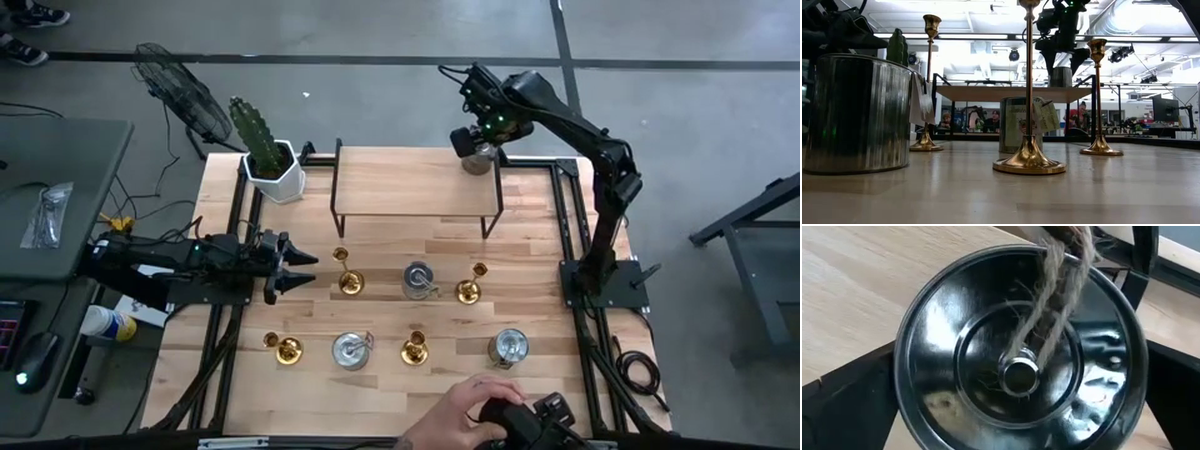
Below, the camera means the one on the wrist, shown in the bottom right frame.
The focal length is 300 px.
Q: Report fingertip-to-squat silver cup holder at (1019, 363) range. Give it in cm.
A: Around 2.3 centimeters.
